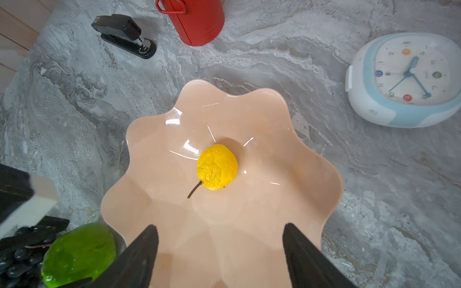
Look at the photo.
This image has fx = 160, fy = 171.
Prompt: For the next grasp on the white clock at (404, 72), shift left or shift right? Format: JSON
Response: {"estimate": "right"}

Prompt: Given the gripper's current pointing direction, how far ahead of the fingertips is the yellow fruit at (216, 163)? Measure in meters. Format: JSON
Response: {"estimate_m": 0.092}

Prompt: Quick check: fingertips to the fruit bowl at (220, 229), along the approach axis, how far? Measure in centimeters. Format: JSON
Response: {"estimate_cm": 7.7}

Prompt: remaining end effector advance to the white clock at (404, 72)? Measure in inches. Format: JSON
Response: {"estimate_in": 4.9}

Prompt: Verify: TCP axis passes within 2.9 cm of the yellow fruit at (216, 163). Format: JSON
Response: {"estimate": true}

